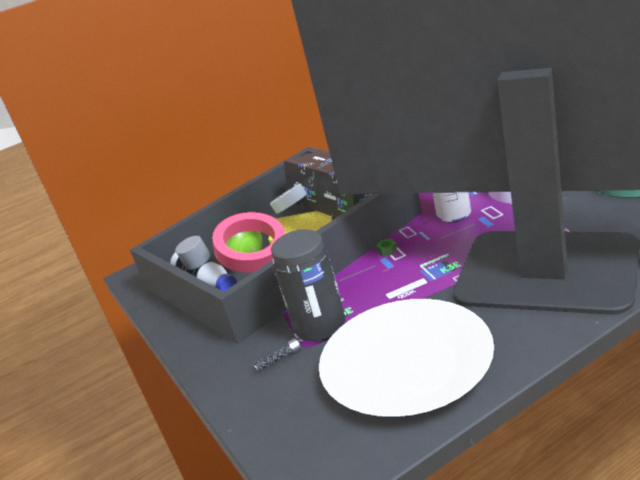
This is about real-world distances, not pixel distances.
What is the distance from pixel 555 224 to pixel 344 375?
0.31 metres

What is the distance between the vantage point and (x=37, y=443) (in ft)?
7.34

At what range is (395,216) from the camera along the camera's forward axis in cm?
112.4

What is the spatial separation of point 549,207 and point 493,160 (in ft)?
0.29

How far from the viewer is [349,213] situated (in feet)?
3.48

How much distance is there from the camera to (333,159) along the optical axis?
985 millimetres

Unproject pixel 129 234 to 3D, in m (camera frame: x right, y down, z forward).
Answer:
(-0.376, -0.011, 1.431)

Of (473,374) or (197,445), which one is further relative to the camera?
(197,445)

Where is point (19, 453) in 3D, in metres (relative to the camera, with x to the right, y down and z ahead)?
(-0.919, 0.653, 2.216)

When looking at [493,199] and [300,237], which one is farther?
[493,199]

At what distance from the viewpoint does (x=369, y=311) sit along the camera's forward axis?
0.93 meters

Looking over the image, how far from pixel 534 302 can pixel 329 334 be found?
0.849ft

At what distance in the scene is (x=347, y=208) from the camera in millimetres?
1116

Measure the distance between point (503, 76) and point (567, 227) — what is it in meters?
0.31

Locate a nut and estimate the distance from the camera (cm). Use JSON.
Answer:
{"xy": [386, 247], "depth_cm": 107.4}

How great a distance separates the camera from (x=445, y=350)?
864 mm

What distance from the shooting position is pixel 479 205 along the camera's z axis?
3.745 feet

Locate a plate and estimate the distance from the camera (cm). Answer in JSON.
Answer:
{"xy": [406, 357], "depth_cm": 87.0}
